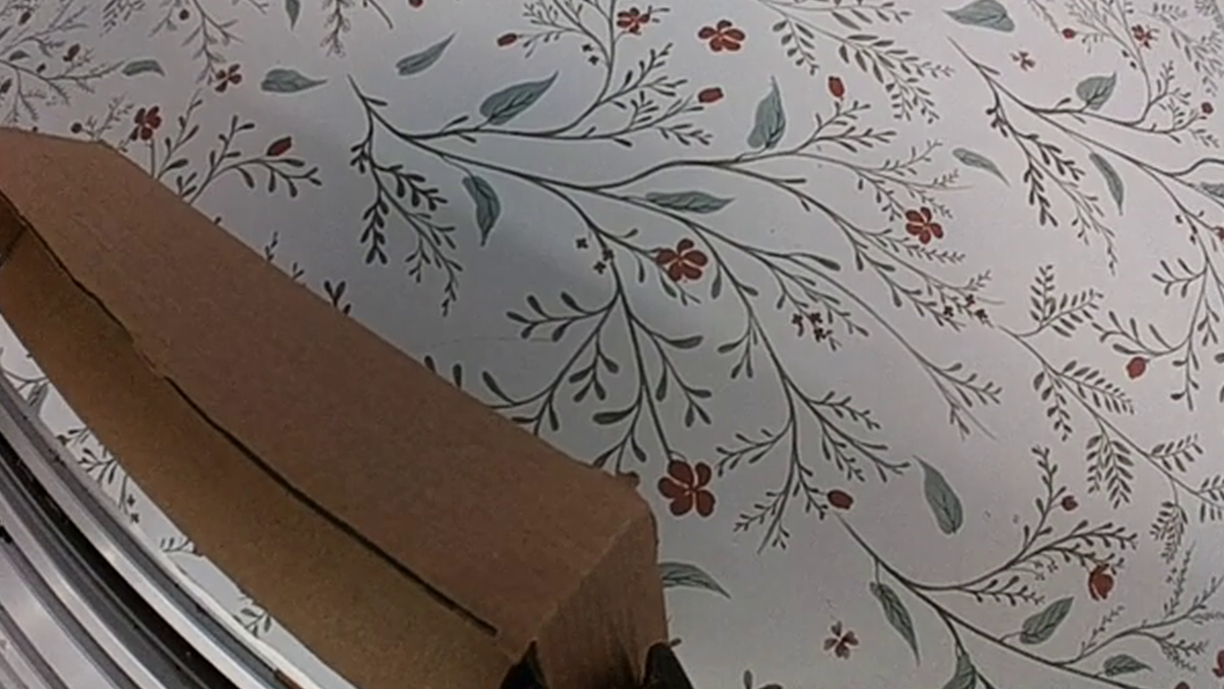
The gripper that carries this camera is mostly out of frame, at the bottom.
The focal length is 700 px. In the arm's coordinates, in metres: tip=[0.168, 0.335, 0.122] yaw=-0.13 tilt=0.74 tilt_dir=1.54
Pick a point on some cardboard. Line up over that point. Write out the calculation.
Cardboard: at (413, 534)
Spot straight below the gripper: (591, 674)
Error right in the picture ≈ -0.020 m
Error up in the picture ≈ 0.021 m
Picture right, in the arm's axes = (cos(yaw), sin(yaw)) = (cos(-0.13), sin(-0.13)) = (0.992, -0.130)
Picture up, in the arm's axes = (-sin(yaw), cos(yaw)) = (0.130, 0.992)
Move = error right × picture right + error up × picture up = -0.020 × (0.992, -0.130) + 0.021 × (0.130, 0.992) = (-0.017, 0.023) m
New position = tip + move = (0.168, 0.335) + (-0.017, 0.023) = (0.151, 0.358) m
Distance to move = √((-0.017)² + 0.023²) = 0.029 m
Lined up already (within 0.02 m)? 0.029 ≥ 0.02, so no
